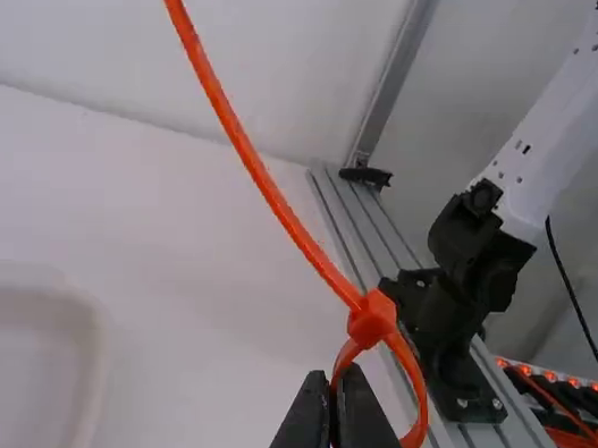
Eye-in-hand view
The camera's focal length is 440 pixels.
depth excess of the aluminium rail near (379, 260) over the surface at (582, 159) (cm): 26.2
the surface at (468, 375) depth (from camera) (cm): 43.3
the surface at (95, 344) vs the surface at (64, 267) farther: surface at (64, 267)
range the aluminium rail near (379, 260) to the surface at (582, 159) (cm): 30.8
nearer item, the surface at (575, 235) vs the surface at (82, 146): surface at (82, 146)
distance the surface at (575, 235) to the surface at (70, 239) (cm): 106.6
